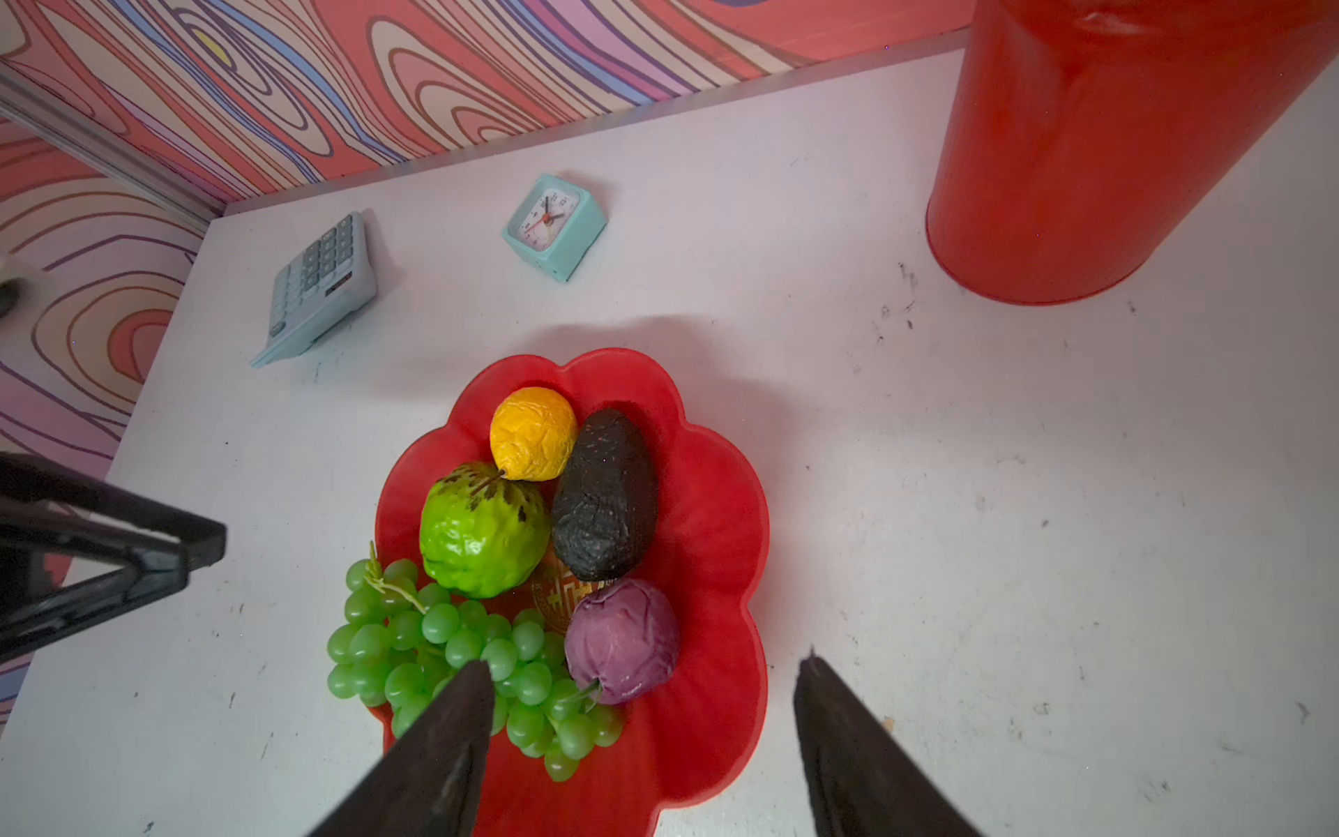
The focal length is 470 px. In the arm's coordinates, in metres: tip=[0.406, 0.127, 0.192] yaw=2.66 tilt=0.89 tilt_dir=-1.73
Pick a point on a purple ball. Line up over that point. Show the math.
Purple ball: at (621, 646)
Spot straight below the gripper: (745, 640)
Gap right in the picture ≈ -0.056 m
Gap up in the picture ≈ -0.002 m
Picture right, in the arm's axes = (cos(yaw), sin(yaw)) = (cos(2.66), sin(2.66)) = (-0.886, 0.463)
Picture up, in the arm's axes = (-sin(yaw), cos(yaw)) = (-0.463, -0.886)
Move = gap right × picture right + gap up × picture up = -0.056 × (-0.886, 0.463) + (-0.002) × (-0.463, -0.886) = (0.051, -0.024) m
Goal = tip + move = (0.406, 0.127) + (0.051, -0.024) = (0.457, 0.103) m
Distance to move = √(0.051² + (-0.024)²) = 0.056 m
Already lined up (within 0.02 m)? 0.056 ≥ 0.02, so no
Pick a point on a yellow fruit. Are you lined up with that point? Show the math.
Yellow fruit: at (532, 434)
Spot straight below the gripper: (745, 640)
Gap right in the picture ≈ -0.109 m
Gap up in the picture ≈ 0.100 m
Picture right, in the arm's axes = (cos(yaw), sin(yaw)) = (cos(2.66), sin(2.66)) = (-0.886, 0.463)
Picture up, in the arm's axes = (-sin(yaw), cos(yaw)) = (-0.463, -0.886)
Move = gap right × picture right + gap up × picture up = -0.109 × (-0.886, 0.463) + 0.100 × (-0.463, -0.886) = (0.050, -0.139) m
Goal = tip + move = (0.406, 0.127) + (0.050, -0.139) = (0.456, -0.012) m
Distance to move = √(0.050² + (-0.139)²) = 0.148 m
Lined up (within 0.02 m)? 0.148 ≥ 0.02, so no
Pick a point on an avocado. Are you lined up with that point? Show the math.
Avocado: at (607, 503)
Spot straight below the gripper: (745, 640)
Gap right in the picture ≈ -0.064 m
Gap up in the picture ≈ 0.060 m
Picture right, in the arm's axes = (cos(yaw), sin(yaw)) = (cos(2.66), sin(2.66)) = (-0.886, 0.463)
Picture up, in the arm's axes = (-sin(yaw), cos(yaw)) = (-0.463, -0.886)
Move = gap right × picture right + gap up × picture up = -0.064 × (-0.886, 0.463) + 0.060 × (-0.463, -0.886) = (0.029, -0.083) m
Goal = tip + move = (0.406, 0.127) + (0.029, -0.083) = (0.435, 0.044) m
Distance to move = √(0.029² + (-0.083)²) = 0.088 m
Lined up (within 0.02 m)? 0.088 ≥ 0.02, so no
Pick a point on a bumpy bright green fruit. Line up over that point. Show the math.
Bumpy bright green fruit: at (485, 515)
Spot straight below the gripper: (745, 640)
Gap right in the picture ≈ -0.129 m
Gap up in the picture ≈ 0.057 m
Picture right, in the arm's axes = (cos(yaw), sin(yaw)) = (cos(2.66), sin(2.66)) = (-0.886, 0.463)
Picture up, in the arm's axes = (-sin(yaw), cos(yaw)) = (-0.463, -0.886)
Move = gap right × picture right + gap up × picture up = -0.129 × (-0.886, 0.463) + 0.057 × (-0.463, -0.886) = (0.088, -0.110) m
Goal = tip + move = (0.406, 0.127) + (0.088, -0.110) = (0.494, 0.017) m
Distance to move = √(0.088² + (-0.110)²) = 0.141 m
Already lined up (within 0.02 m)? 0.141 ≥ 0.02, so no
